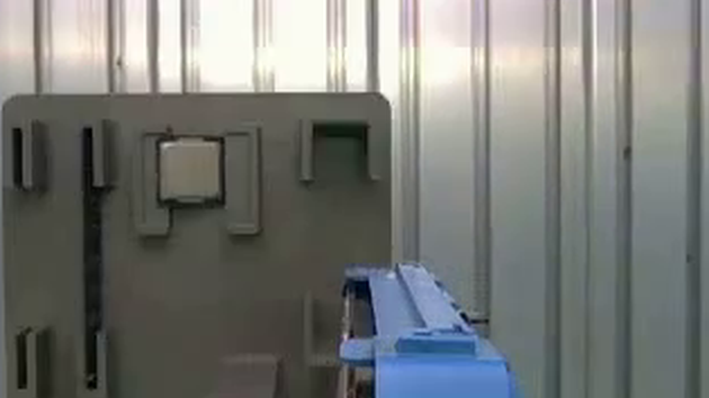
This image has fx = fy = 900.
Prompt: width of the small chip at (x=185, y=169)? Answer in m.
Response: Maybe 0.033 m.

